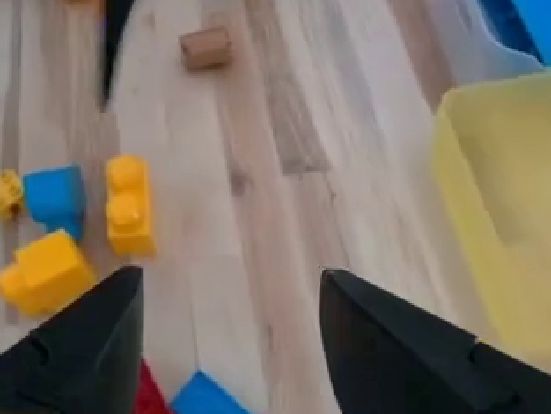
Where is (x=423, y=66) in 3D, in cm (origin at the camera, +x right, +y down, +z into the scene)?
(12.7, -12.4, 52.6)

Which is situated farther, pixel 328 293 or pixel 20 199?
pixel 20 199

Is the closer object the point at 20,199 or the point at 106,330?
the point at 106,330

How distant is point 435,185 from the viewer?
475mm

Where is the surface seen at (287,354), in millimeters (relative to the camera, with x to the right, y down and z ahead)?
(7, 104, 412)

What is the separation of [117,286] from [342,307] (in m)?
0.04

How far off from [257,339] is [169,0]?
34.4 centimetres

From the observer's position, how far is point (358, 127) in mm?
496

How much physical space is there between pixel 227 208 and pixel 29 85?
23.1 centimetres

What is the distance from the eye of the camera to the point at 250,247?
446 mm

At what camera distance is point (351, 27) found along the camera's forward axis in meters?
0.55

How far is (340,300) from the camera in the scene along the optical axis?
0.10 metres

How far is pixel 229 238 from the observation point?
44.9 centimetres

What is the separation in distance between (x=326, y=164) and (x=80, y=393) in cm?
42.8

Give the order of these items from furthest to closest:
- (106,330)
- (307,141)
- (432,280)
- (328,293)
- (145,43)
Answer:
(145,43) > (307,141) > (432,280) > (328,293) > (106,330)

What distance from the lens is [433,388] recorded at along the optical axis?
0.233 feet

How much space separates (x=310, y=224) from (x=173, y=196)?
0.368 ft

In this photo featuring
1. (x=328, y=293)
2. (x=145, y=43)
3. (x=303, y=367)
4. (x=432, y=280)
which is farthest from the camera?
(x=145, y=43)

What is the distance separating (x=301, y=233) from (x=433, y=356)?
1.242 feet

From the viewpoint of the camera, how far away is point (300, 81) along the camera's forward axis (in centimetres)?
51.7

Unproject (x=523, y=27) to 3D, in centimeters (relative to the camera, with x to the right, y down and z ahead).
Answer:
(19.4, -14.3, 48.5)

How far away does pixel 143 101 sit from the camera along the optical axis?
1.652 feet

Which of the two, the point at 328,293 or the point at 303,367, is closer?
the point at 328,293
